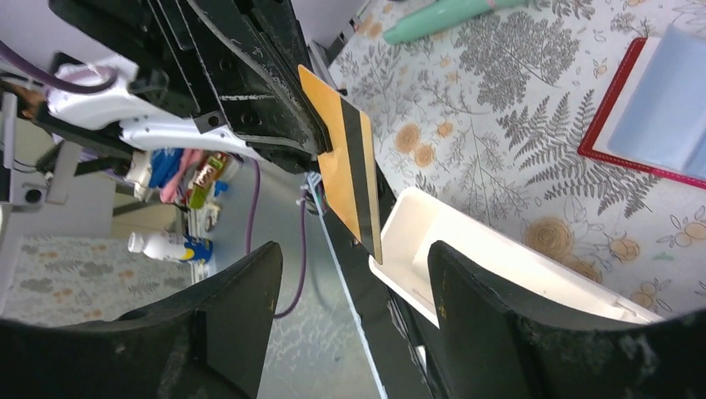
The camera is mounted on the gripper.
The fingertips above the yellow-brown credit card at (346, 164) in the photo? no
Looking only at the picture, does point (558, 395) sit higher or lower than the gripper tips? lower
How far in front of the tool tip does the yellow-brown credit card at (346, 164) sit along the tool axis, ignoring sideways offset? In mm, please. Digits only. 30
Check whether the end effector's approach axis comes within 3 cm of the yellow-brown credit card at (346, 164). yes
